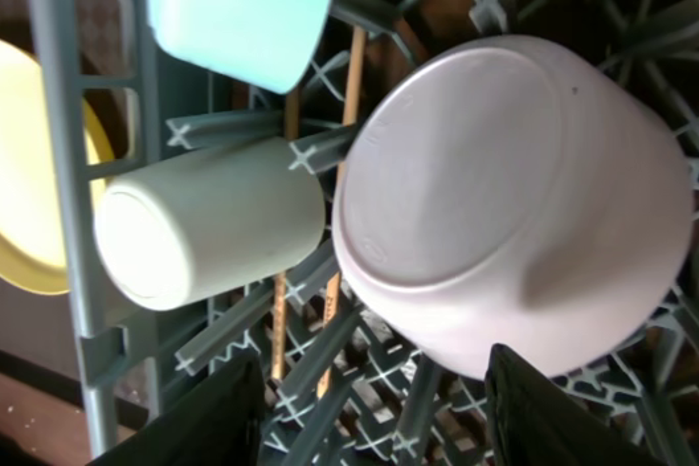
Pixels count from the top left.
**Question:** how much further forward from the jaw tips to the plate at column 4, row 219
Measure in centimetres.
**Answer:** approximately 24.7 centimetres

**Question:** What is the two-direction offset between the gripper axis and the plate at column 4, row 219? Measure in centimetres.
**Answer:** 30.0 centimetres left / 6.9 centimetres down

